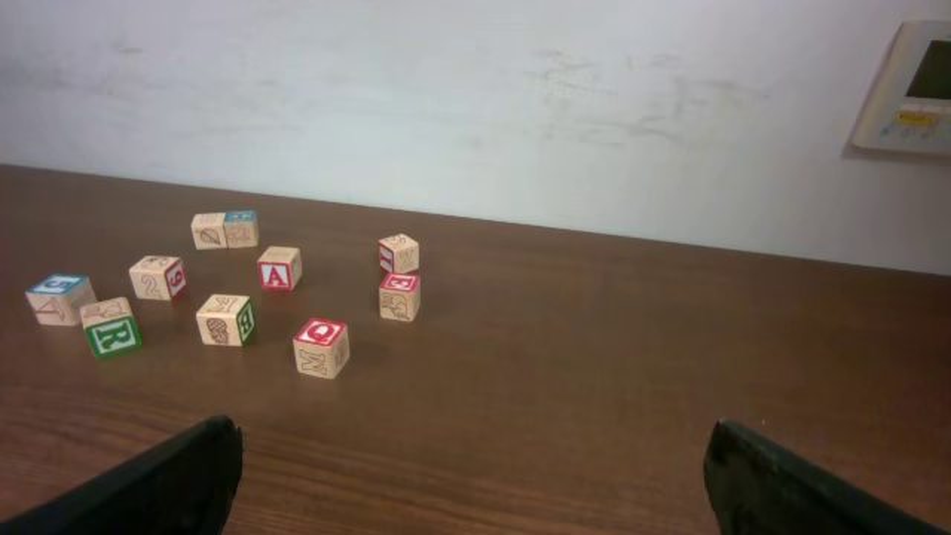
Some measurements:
[request] What is the fingertip distance to the brown drawing at x=216, y=324 in centimeters?
[reply] 34.1cm.
[request] How far must I translate sideways so my jaws align with the light-wood block at x=61, y=294 in centimeters?
[reply] Left: 32.6cm.
[request] Camera view: the green-edged block at x=113, y=336 left or right of the gripper?
[reply] Left.
[request] Along the approach vector, what's the offset from the TCP to the light-wood block at x=61, y=294 in centimeters?
[reply] 26.0cm.
[request] The green-edged block at x=113, y=336: still ahead of the fingertips after they advance 50cm in the direction they face? True or false?
[reply] False.
